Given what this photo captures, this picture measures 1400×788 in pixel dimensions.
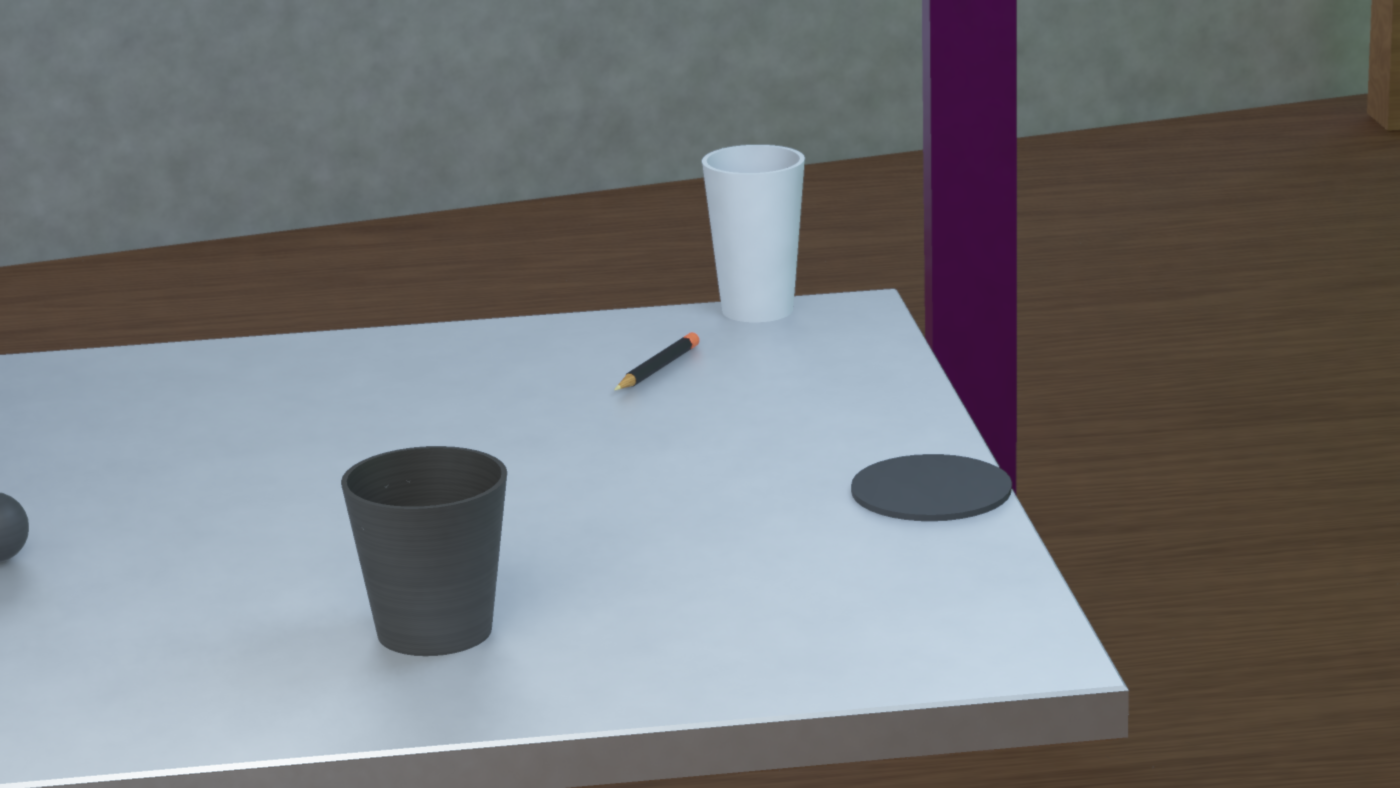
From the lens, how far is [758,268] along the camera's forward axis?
2.16 m

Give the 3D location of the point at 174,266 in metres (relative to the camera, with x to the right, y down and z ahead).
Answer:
(-0.744, -0.181, 4.683)

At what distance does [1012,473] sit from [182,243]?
1.86 metres

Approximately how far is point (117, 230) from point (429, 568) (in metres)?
3.16

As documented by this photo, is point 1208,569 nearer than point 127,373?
No

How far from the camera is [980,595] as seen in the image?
69.11 inches

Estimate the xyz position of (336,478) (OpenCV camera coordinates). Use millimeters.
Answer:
(-213, 50, 1941)

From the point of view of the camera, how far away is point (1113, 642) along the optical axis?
11.207 feet

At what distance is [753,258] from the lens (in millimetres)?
2153

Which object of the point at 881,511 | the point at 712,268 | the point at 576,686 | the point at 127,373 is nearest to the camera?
the point at 576,686

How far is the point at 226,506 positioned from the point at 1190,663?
65.42 inches

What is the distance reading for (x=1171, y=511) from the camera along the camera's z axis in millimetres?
3734

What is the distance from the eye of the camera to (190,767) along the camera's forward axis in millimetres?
1598

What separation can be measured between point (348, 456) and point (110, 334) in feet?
8.26

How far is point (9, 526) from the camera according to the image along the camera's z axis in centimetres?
182.1

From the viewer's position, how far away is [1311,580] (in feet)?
11.63

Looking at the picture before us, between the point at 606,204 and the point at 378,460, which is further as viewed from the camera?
the point at 606,204
